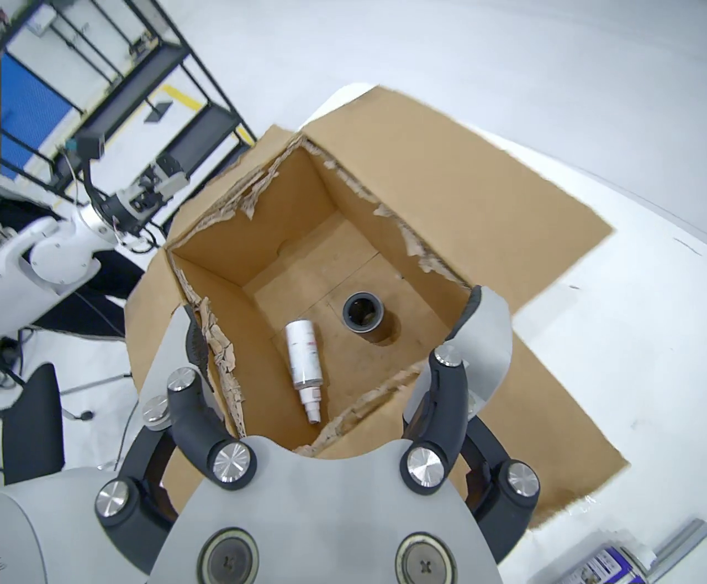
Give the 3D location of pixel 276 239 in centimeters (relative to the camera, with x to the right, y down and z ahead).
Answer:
(-9.9, -7.2, 43.0)

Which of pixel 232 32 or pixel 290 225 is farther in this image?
pixel 232 32

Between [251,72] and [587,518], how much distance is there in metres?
2.73

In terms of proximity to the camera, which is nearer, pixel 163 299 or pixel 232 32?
pixel 163 299

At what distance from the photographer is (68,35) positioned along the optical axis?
2.31 m

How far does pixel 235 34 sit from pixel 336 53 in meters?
1.35

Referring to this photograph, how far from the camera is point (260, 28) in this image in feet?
7.28

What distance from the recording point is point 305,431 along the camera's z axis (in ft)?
1.08

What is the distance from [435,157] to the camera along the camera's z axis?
0.831 feet

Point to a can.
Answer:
[612,562]

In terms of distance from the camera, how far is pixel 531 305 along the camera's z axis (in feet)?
1.05

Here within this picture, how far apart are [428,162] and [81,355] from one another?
2080 millimetres

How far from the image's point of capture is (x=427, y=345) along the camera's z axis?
1.130ft

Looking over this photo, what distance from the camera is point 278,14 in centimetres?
221.5

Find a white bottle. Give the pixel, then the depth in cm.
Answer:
(302, 354), 36.5 cm

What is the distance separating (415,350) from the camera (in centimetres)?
34.7

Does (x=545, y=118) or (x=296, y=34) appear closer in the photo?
(x=545, y=118)

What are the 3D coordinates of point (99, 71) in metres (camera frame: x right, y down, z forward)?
(-2.491, -2.262, 2.598)

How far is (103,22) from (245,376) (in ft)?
13.87

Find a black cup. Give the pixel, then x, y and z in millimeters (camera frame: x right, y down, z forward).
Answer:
(360, 313), at (29, 38, 341)
